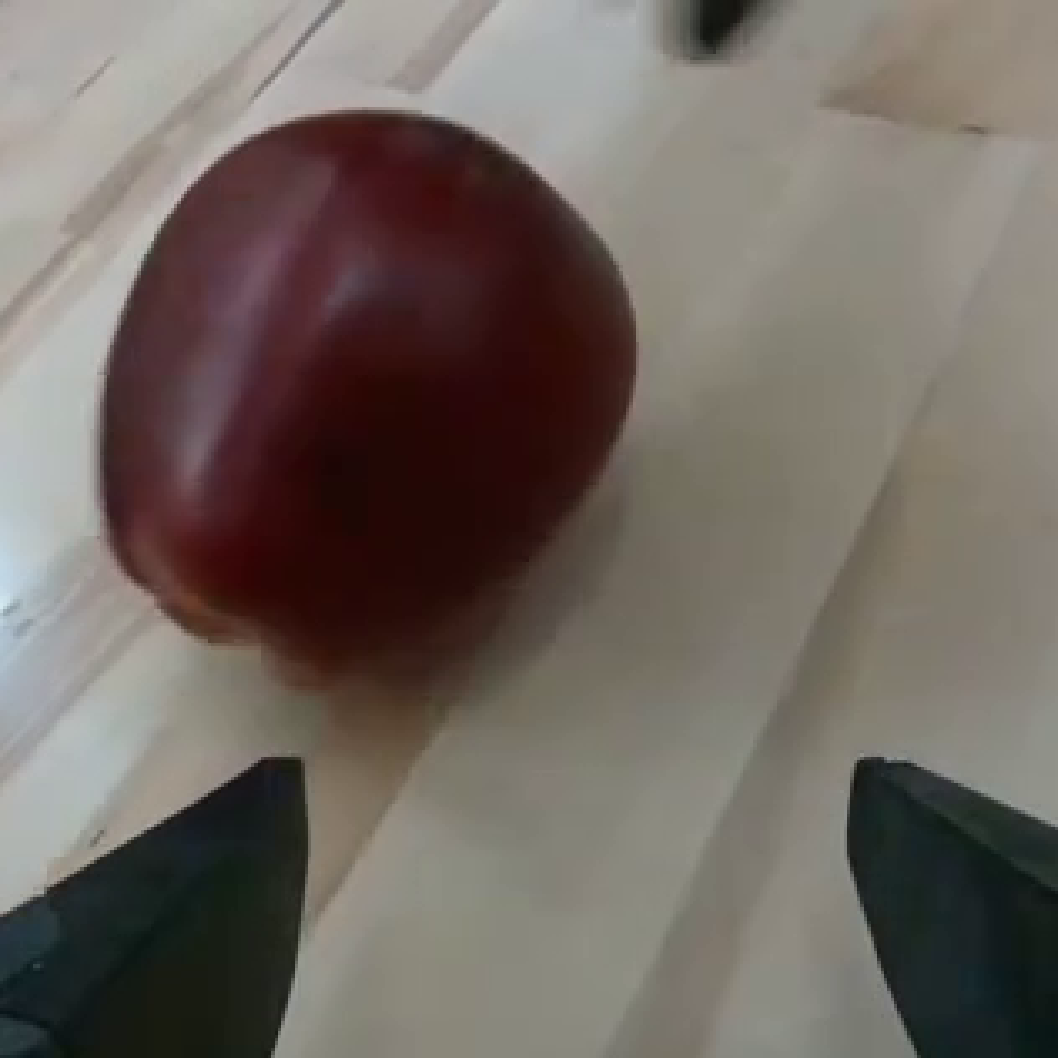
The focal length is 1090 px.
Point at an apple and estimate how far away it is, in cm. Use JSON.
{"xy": [369, 373], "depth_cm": 12.6}
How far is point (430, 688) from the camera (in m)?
0.169
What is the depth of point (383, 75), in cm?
25.6
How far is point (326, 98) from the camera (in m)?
0.256
